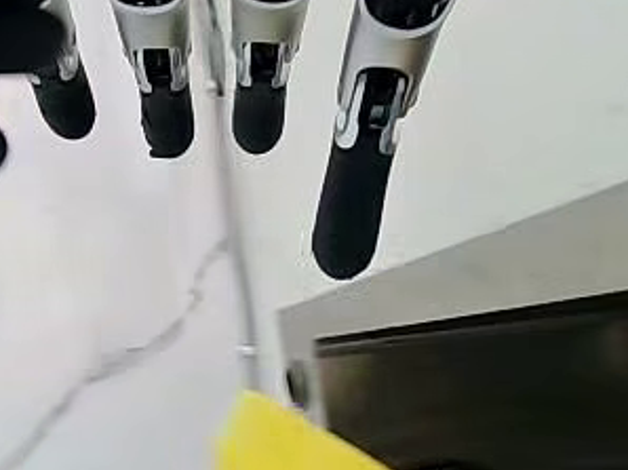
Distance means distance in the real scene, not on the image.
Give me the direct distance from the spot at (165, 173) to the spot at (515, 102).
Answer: Roughly 34.3 centimetres
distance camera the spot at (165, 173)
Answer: Roughly 50.5 centimetres
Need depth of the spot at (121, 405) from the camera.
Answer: Roughly 46.7 centimetres
